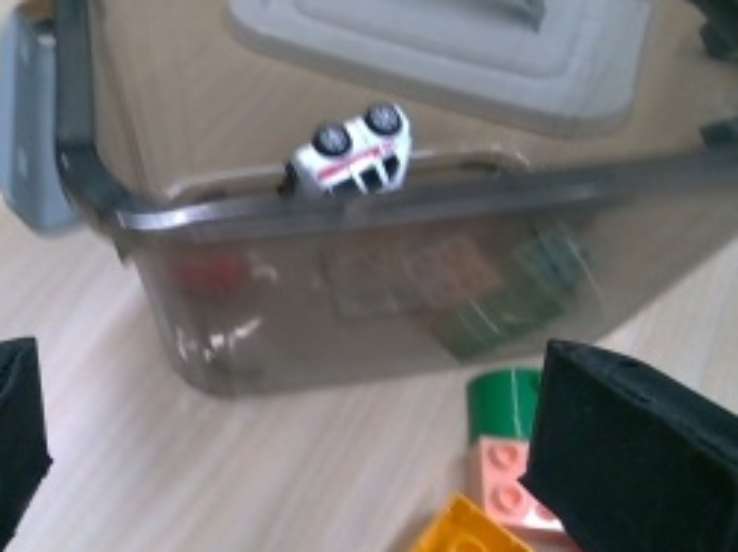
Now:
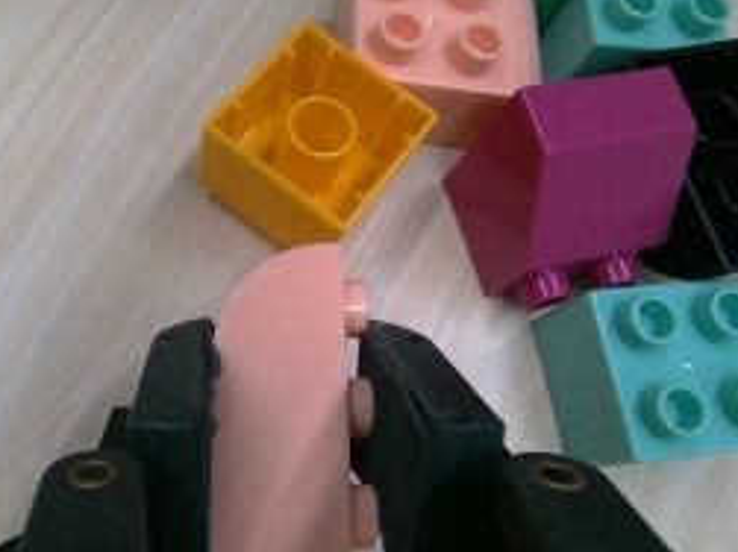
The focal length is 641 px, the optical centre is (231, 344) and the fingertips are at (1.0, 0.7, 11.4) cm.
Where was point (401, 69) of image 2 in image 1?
[512, 518]
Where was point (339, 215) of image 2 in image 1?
out of view
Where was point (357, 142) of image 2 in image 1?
out of view
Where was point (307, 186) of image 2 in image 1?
out of view
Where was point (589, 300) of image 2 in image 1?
out of view
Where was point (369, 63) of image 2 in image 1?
[493, 517]
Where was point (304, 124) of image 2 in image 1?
out of view
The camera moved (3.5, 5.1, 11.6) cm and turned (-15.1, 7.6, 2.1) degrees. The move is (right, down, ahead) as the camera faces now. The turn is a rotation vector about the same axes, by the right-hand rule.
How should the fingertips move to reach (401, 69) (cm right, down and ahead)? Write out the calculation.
In image 1: (512, 518)
Lens distortion: small
With the camera's turn undone = (512, 518) rotated by (15.1, -7.6, -2.1) degrees = (411, 333)
Shift in y = 333 - 69 = 264 px
Pixels from centre = 333 - 344 = -11 px
Depth = (focal length × move down - pixels from centre × move ahead) / shift = (641 × 5.1 - (-11) × 11.6) / 264 = (3269.1 - (-127.6)) / 264 = 3396.7 / 264 = 12.9 cm
Right of the camera = (x - centre x) × depth / focal length = (401 - 231) × 12.9 / 641 = 3.4 cm
Down from the camera = (y - centre y) × depth / focal length = (69 - 344) × 12.9 / 641 = -5.5 cm
From the fingertips = (right, down, depth) - fingertips = (3.4, -5.5, 12.9) - (1.0, 0.7, 11.4) = (2.4, -6.2, 1.5) cm
Between the fingers? no
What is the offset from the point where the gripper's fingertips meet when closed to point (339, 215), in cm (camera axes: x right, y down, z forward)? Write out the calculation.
In image 1: out of view, so can't triangulate
Depth ≈ 12.0 cm
Right of the camera = (x - centre x) × depth / focal length = (339 - 231) × 12.0 / 641 = 2.0 cm
Down from the camera = (y - centre y) × depth / focal length = (215 - 344) × 12.0 / 641 = -2.4 cm
From the fingertips = (right, down, depth) - fingertips = (2.0, -2.4, 12.0) - (1.0, 0.7, 11.4) = (1.0, -3.1, 0.6) cm
Between the fingers? no
